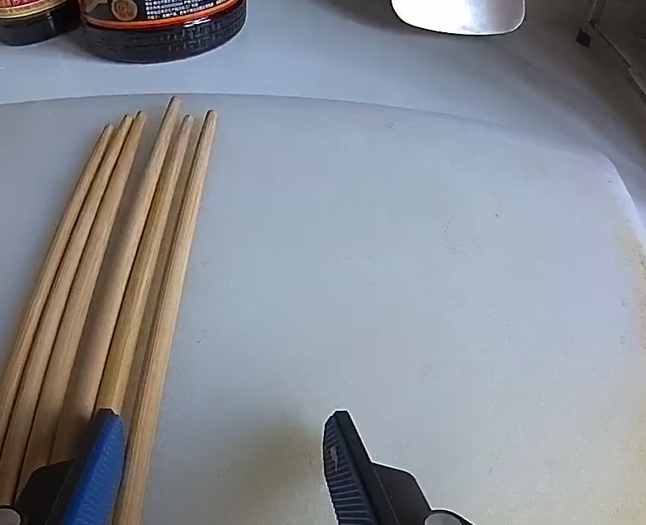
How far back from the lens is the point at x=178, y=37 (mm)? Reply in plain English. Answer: Estimated at 247 millimeters.
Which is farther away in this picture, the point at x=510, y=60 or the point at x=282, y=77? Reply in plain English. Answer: The farther one is the point at x=510, y=60.
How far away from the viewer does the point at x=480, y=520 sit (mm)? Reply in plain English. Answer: I'd estimate 120 millimeters.
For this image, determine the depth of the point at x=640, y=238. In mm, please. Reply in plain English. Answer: I'd estimate 198 millimeters.
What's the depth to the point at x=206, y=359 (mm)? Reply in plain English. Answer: That's 138 millimeters.
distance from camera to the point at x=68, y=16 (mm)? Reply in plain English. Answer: The camera is 273 millimeters from the point at x=68, y=16.
